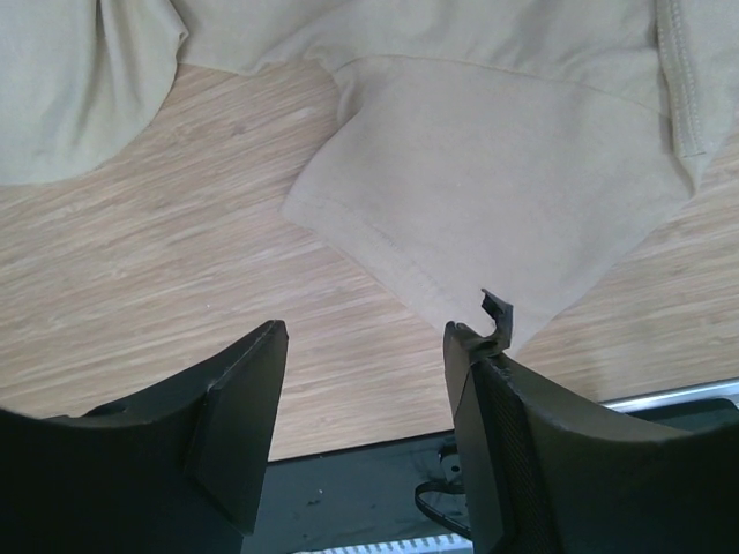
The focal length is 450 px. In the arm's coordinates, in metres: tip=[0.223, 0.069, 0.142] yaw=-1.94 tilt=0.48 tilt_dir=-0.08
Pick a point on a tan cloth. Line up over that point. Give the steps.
Tan cloth: at (520, 137)
Spot straight below the gripper: (399, 218)
Gap right in the image ≈ 0.063 m
Gap up in the image ≈ 0.048 m
Image right, in the arm's axes = (cos(yaw), sin(yaw)) = (cos(-1.94), sin(-1.94)) = (-0.361, -0.933)
Image up, in the arm's axes = (-sin(yaw), cos(yaw)) = (0.933, -0.361)
Move = gap right × image right + gap up × image up = 0.063 × (-0.361, -0.933) + 0.048 × (0.933, -0.361) = (0.022, -0.076) m
Goal = tip + move = (0.223, 0.069) + (0.022, -0.076) = (0.245, -0.007) m
Distance to move = √(0.022² + (-0.076)²) = 0.079 m
Lined up before the move (within 0.02 m)? 0.079 ≥ 0.02, so no
